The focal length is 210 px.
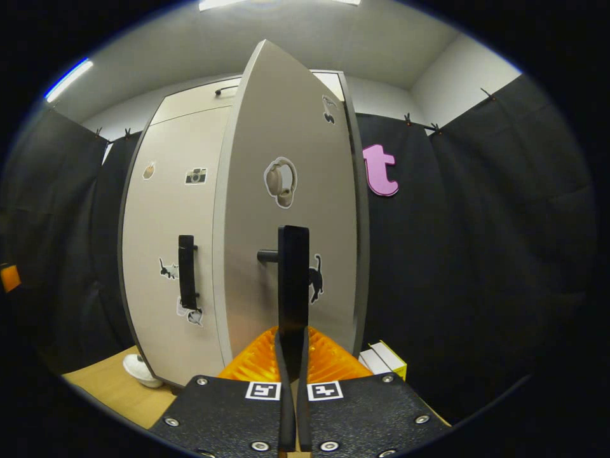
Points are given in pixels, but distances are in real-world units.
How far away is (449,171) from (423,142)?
0.183 m

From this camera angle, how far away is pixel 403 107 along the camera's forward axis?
1109 millimetres

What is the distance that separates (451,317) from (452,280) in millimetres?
184

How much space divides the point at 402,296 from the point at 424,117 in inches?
55.00

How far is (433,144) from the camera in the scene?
30.08 inches

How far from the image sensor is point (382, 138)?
72.1cm

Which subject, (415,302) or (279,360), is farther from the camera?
(415,302)

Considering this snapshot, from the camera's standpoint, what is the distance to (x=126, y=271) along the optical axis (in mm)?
236

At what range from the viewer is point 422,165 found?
0.699 meters

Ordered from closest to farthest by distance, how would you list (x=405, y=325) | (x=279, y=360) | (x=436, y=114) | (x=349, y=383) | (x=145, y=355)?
(x=349, y=383)
(x=279, y=360)
(x=145, y=355)
(x=405, y=325)
(x=436, y=114)

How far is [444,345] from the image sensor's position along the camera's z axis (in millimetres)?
567

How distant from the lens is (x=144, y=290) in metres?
0.233

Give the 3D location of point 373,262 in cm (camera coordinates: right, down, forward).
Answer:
(23.5, 12.6, 65.4)

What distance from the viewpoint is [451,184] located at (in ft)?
2.274

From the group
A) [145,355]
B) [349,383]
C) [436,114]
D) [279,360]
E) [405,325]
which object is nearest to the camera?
[349,383]

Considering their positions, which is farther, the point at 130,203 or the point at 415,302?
the point at 415,302

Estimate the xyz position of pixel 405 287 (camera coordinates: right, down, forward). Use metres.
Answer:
(0.357, 0.229, 0.633)

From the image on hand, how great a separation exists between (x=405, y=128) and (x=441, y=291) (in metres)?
0.783

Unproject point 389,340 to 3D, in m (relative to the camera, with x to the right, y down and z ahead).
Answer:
(0.320, 0.464, 0.605)

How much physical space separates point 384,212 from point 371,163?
0.210 meters

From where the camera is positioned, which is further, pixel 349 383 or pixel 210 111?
pixel 210 111

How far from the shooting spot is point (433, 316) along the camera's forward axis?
23.87 inches

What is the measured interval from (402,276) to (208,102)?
76.7cm
